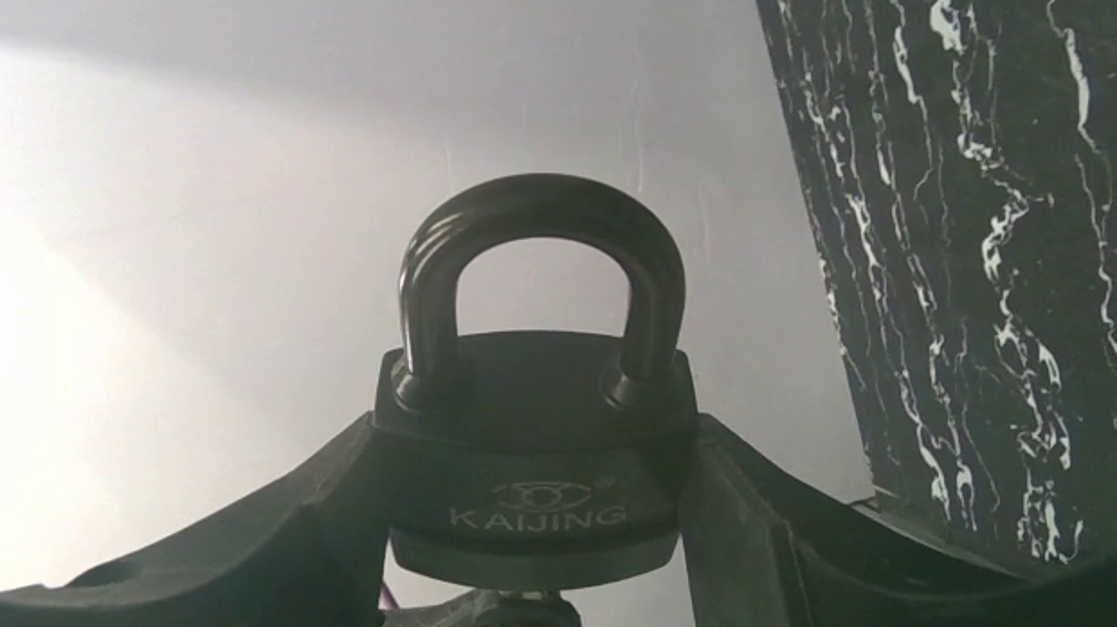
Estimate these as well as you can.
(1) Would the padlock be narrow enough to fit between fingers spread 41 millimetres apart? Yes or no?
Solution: No.
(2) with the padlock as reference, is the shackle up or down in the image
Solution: Up.
